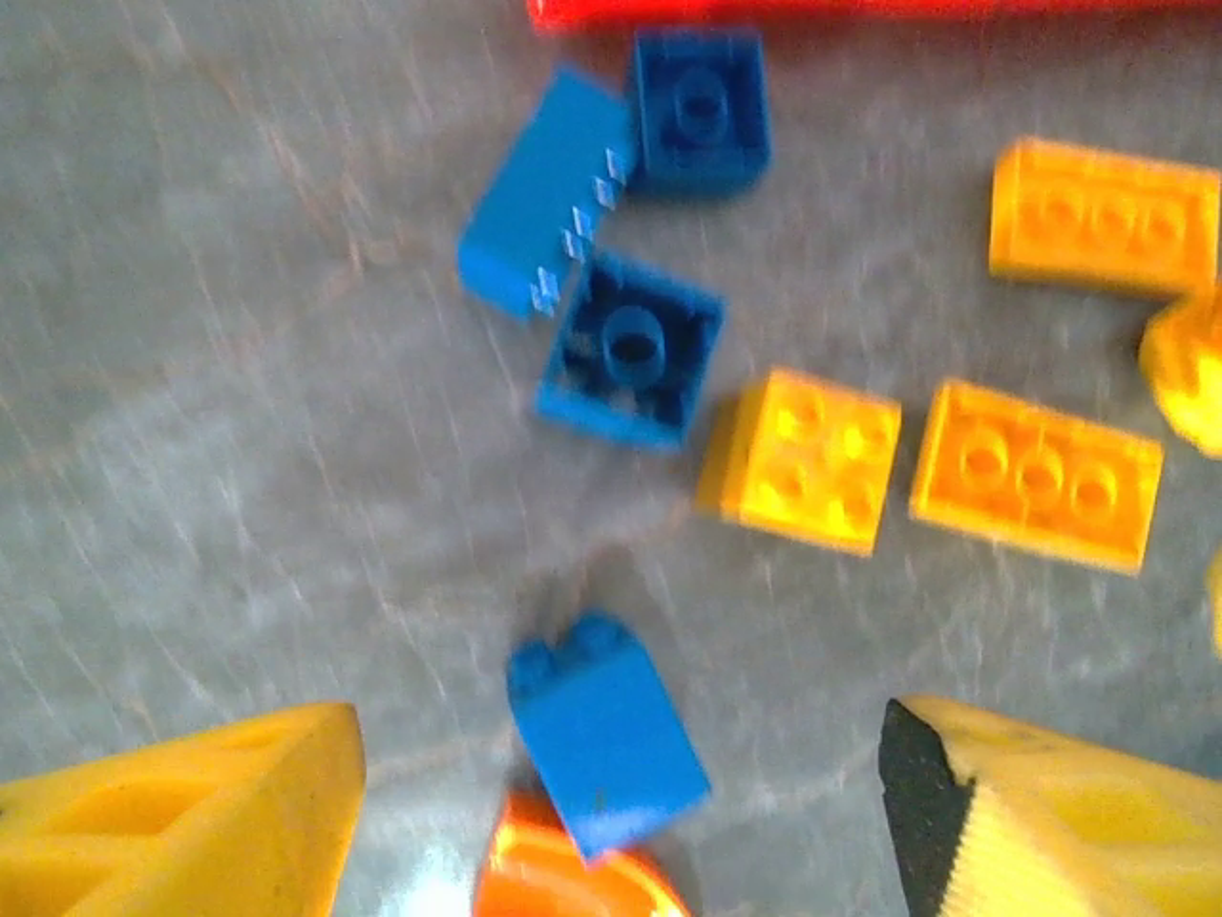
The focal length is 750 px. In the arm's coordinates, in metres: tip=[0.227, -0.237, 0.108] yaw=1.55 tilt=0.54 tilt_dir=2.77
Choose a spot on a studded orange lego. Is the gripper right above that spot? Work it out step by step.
Studded orange lego: at (1016, 472)
Where the gripper would land: (537, 621)
Offset right in the picture ≈ 0.119 m
Offset up in the picture ≈ 0.034 m
Picture right, in the arm's axes = (cos(yaw), sin(yaw)) = (cos(1.55), sin(1.55)) = (0.021, 1.000)
Picture up, in the arm's axes = (-sin(yaw), cos(yaw)) = (-1.000, 0.021)
Move = offset right × picture right + offset up × picture up = 0.119 × (0.021, 1.000) + 0.034 × (-1.000, 0.021) = (-0.032, 0.120) m
New position = tip + move = (0.227, -0.237) + (-0.032, 0.120) = (0.195, -0.117) m
Distance to move = √((-0.032)² + 0.120²) = 0.124 m
Lined up (within 0.02 m)? 0.124 ≥ 0.02, so no
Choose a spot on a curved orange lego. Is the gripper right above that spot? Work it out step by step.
Curved orange lego: at (537, 877)
Where the gripper would land: (537, 621)
Offset right in the picture ≈ -0.002 m
Offset up in the picture ≈ -0.060 m
Picture right, in the arm's axes = (cos(yaw), sin(yaw)) = (cos(1.55), sin(1.55)) = (0.021, 1.000)
Picture up, in the arm's axes = (-sin(yaw), cos(yaw)) = (-1.000, 0.021)
Move = offset right × picture right + offset up × picture up = -0.002 × (0.021, 1.000) + (-0.060) × (-1.000, 0.021) = (0.060, -0.003) m
New position = tip + move = (0.227, -0.237) + (0.060, -0.003) = (0.287, -0.240) m
Distance to move = √(0.060² + (-0.003)²) = 0.060 m
Lined up (within 0.02 m)? 0.060 ≥ 0.02, so no
